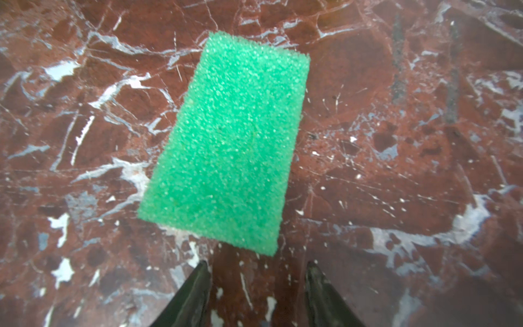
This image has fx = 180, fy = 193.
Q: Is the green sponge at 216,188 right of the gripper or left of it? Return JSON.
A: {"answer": "left"}
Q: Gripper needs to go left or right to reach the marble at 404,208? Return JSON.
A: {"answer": "right"}
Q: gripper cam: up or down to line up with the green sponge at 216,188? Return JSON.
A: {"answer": "up"}
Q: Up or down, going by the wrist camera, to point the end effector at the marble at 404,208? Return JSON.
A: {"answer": "up"}
